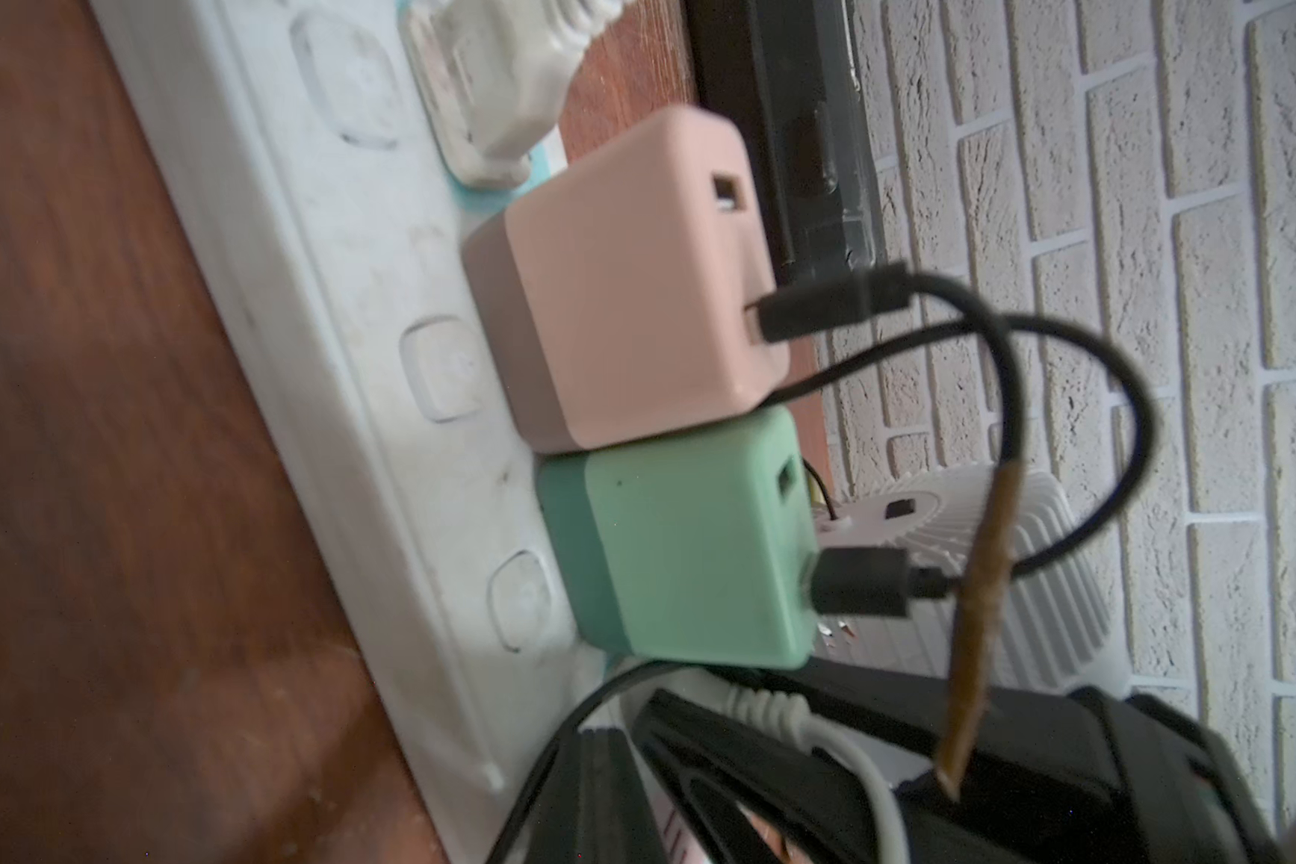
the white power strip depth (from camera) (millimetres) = 68
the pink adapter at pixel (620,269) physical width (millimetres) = 48
